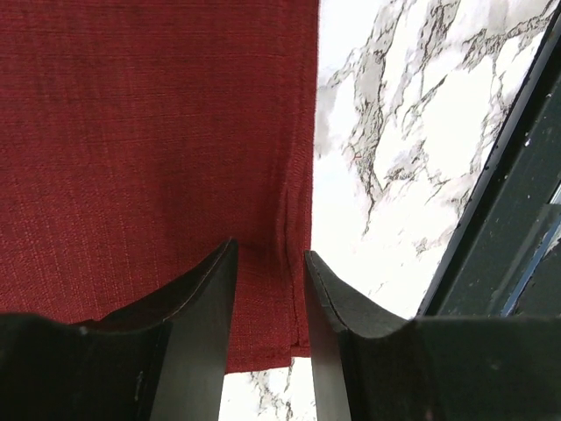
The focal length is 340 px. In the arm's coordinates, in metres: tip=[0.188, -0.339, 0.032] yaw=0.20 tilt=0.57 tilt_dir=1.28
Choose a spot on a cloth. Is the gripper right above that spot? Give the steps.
Cloth: at (156, 139)
Spot straight below the gripper: (262, 248)
Offset right in the image ≈ -0.040 m
Offset up in the image ≈ 0.051 m
Image right, in the arm's axes = (cos(yaw), sin(yaw)) = (cos(0.20), sin(0.20)) = (0.980, 0.199)
Image up, in the arm's axes = (-sin(yaw), cos(yaw)) = (-0.199, 0.980)
Move = offset right × image right + offset up × image up = -0.040 × (0.980, 0.199) + 0.051 × (-0.199, 0.980) = (-0.049, 0.042) m
Target = tip + move = (0.188, -0.339) + (-0.049, 0.042) = (0.139, -0.297) m
Distance to move = √((-0.049)² + 0.042²) = 0.065 m
Lined up (within 0.02 m)? 0.065 ≥ 0.02, so no
